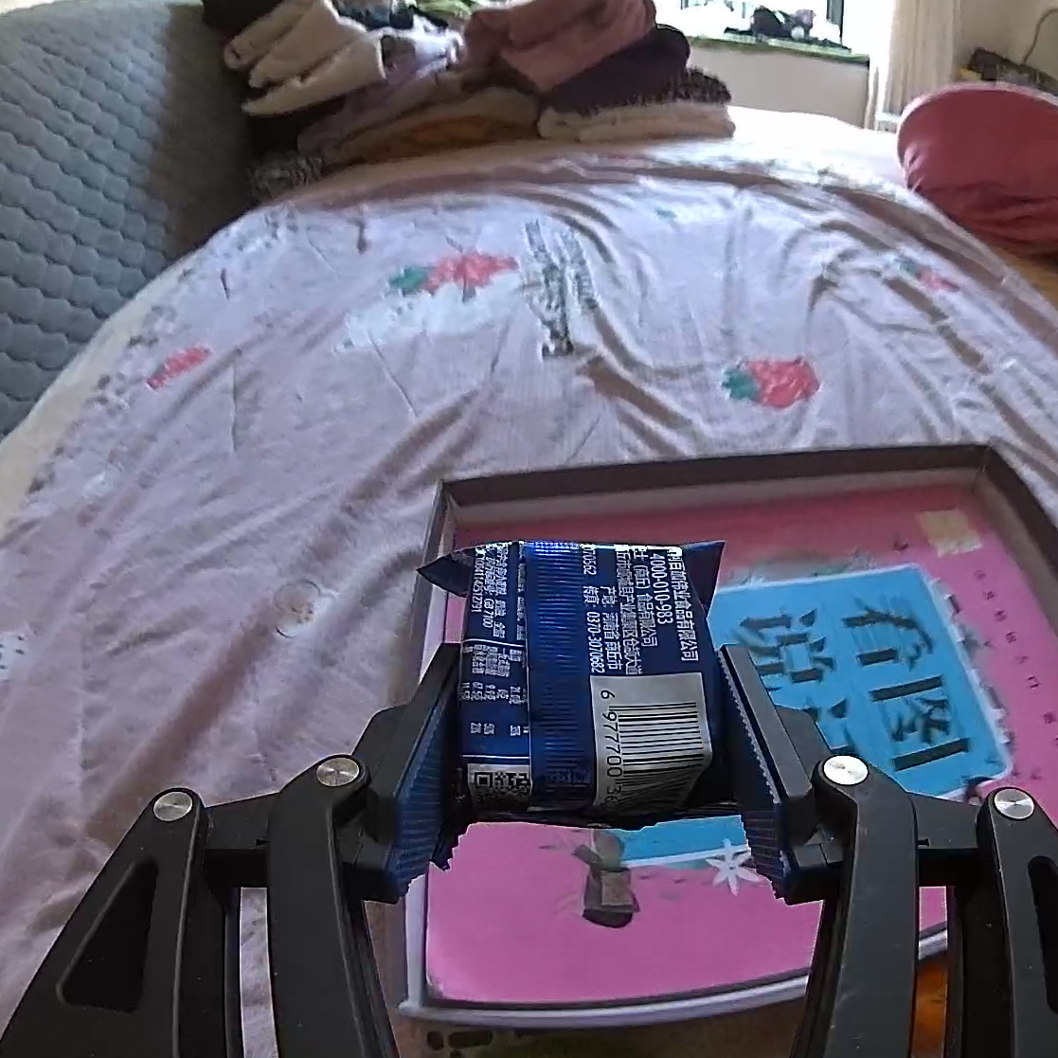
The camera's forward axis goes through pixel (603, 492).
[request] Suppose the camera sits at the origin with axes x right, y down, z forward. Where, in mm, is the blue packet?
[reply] (-2, 28, 104)
